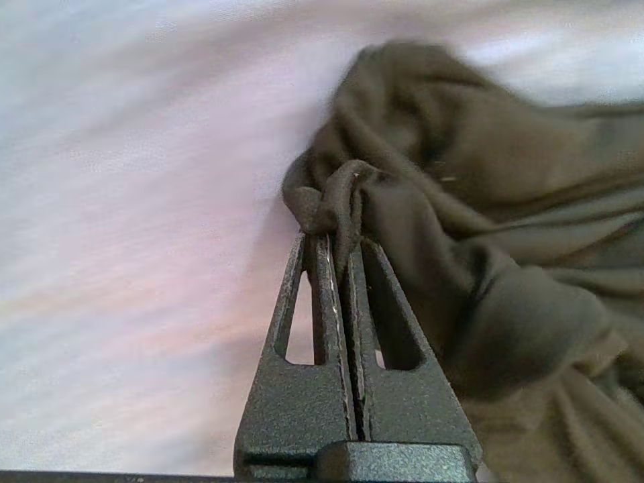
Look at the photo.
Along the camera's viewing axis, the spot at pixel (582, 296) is 15 centimeters out.
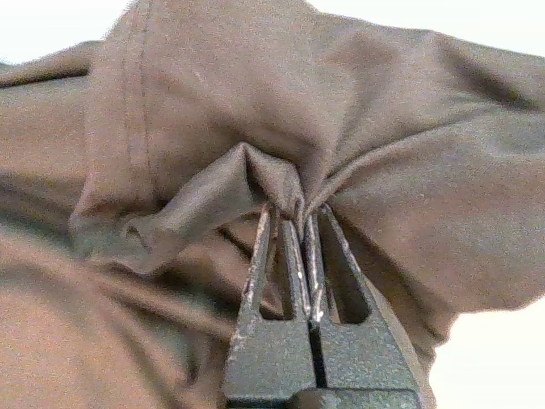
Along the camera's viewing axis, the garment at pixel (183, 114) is 13 centimeters out.
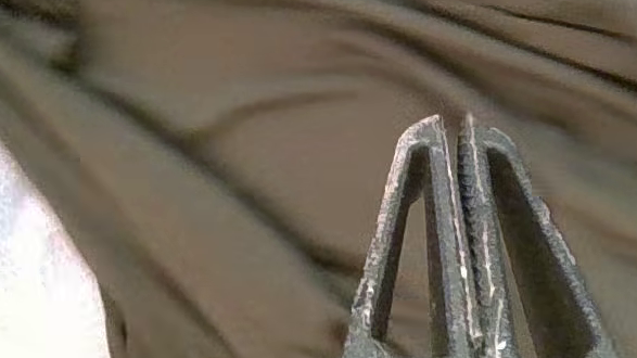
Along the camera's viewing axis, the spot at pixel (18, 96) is 38 centimeters out.
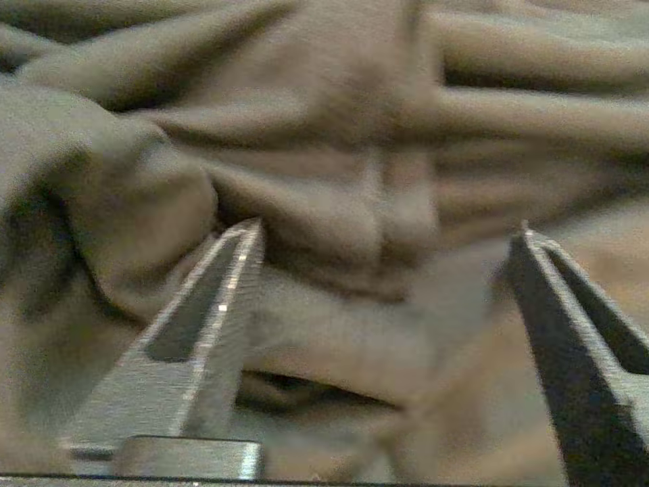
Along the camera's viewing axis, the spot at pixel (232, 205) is 14 centimeters out.
